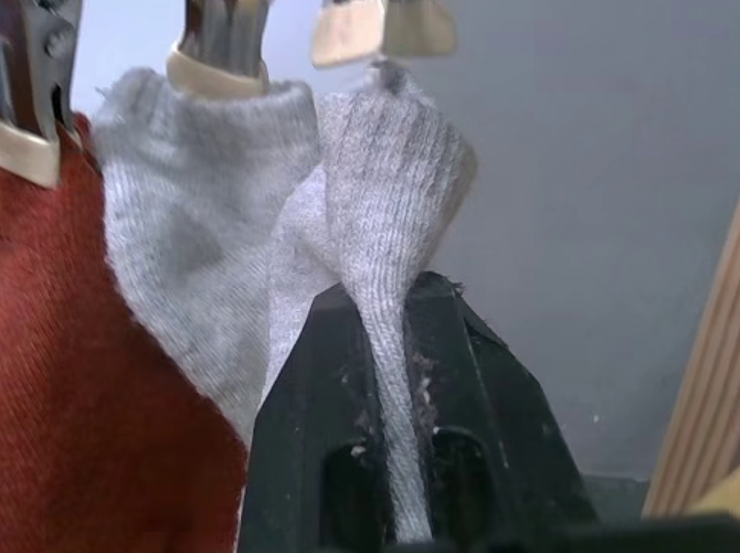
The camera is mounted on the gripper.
> distance camera the spot at pixel (199, 241)
About 118 millimeters.
> distance camera the spot at pixel (391, 110)
About 86 millimeters.
> distance camera the spot at pixel (344, 457)
About 63 millimeters.
> distance camera the spot at pixel (380, 147)
About 86 millimeters.
